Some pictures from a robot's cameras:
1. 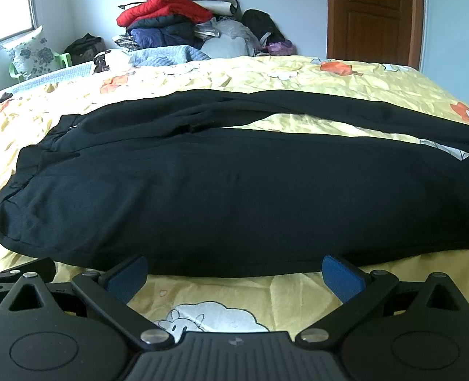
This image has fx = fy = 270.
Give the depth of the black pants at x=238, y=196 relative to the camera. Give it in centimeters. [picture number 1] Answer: approximately 24.1 cm
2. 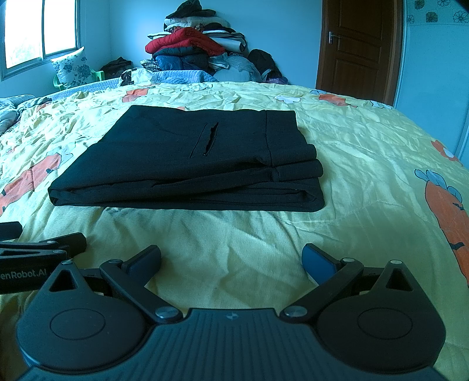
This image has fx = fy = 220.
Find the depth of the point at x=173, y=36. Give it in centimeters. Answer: approximately 139.0 cm
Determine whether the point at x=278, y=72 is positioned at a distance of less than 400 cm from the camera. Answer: yes
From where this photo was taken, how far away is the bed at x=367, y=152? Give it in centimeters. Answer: approximately 26.4 cm
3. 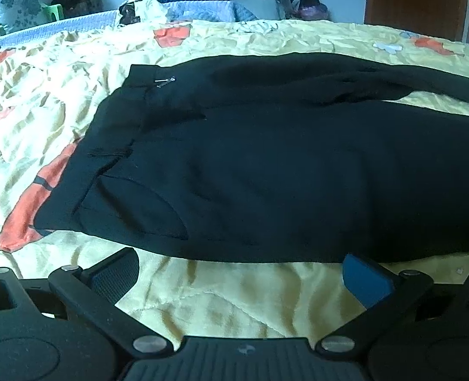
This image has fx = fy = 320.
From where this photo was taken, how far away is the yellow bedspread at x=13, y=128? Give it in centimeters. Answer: approximately 33.3 cm
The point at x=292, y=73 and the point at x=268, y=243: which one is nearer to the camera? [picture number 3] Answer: the point at x=268, y=243
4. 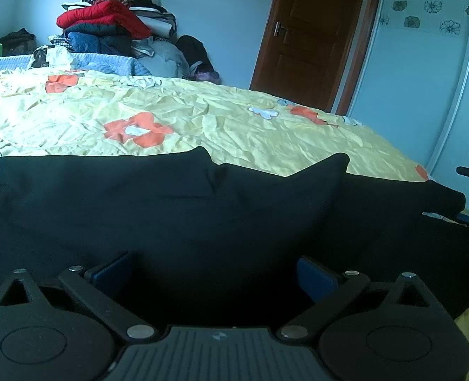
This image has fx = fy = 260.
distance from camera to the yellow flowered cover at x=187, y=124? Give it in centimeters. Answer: approximately 35.5 cm
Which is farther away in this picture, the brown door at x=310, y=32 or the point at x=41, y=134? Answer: the brown door at x=310, y=32
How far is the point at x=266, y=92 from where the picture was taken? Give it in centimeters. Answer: approximately 234.4 cm
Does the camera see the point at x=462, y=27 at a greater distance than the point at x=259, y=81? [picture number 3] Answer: yes
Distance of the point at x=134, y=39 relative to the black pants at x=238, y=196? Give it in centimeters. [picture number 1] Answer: approximately 189.7 cm
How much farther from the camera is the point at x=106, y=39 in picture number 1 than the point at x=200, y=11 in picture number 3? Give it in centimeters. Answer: 141.3 cm
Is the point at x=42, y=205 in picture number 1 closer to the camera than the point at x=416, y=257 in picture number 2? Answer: no
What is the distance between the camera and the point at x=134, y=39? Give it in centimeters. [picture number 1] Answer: approximately 162.9 cm
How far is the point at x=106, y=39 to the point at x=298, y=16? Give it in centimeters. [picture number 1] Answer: approximately 197.9 cm
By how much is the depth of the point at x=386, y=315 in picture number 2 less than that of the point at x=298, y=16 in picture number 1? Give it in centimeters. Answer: 194.8 cm
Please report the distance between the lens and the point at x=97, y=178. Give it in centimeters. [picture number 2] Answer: approximately 17.2 cm
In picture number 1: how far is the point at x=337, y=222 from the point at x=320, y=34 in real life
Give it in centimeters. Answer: approximately 243.2 cm
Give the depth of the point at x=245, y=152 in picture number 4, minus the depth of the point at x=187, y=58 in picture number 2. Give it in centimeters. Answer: -119.0 cm
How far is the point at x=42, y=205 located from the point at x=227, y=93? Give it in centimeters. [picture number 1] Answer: approximately 30.2 cm
